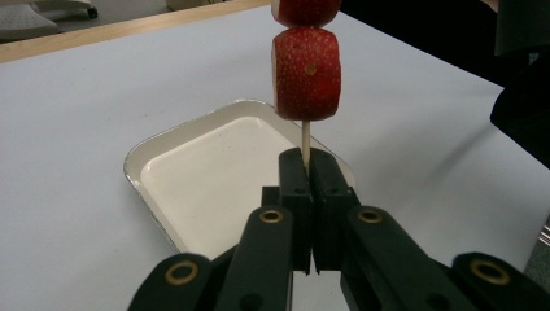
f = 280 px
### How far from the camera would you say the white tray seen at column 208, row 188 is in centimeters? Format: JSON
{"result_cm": 23.4}

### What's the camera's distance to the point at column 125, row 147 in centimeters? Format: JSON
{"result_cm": 25.8}

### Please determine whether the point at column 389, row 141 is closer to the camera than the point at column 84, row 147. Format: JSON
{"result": false}

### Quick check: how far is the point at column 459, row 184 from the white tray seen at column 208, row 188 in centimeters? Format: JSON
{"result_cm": 23.7}

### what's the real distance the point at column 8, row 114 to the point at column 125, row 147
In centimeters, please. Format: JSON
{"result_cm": 12.4}

